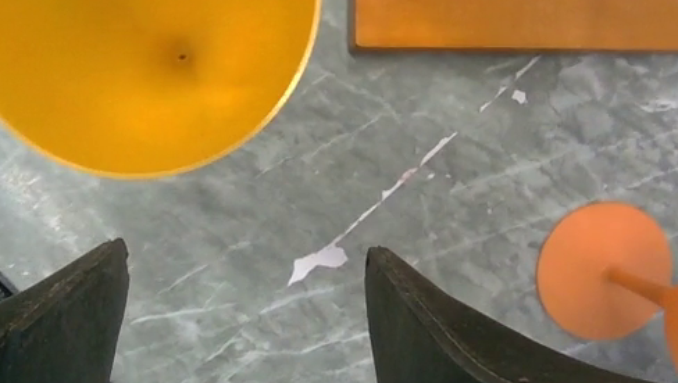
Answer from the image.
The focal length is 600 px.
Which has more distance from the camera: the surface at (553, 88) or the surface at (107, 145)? surface at (553, 88)
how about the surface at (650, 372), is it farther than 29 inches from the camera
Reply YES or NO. NO
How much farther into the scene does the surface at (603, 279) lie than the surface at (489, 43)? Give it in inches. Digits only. 1.7
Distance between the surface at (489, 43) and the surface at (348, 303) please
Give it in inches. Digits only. 5.8
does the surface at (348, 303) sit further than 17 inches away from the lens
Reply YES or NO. NO
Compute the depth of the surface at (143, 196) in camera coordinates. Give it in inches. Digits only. 11.5
